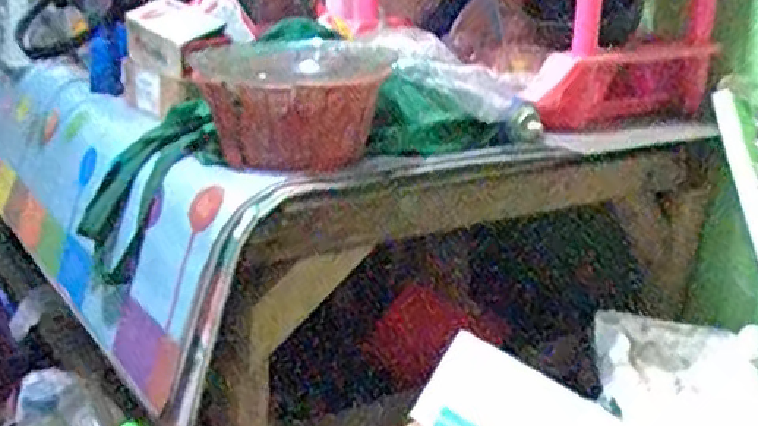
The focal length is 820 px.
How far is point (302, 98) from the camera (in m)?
0.804
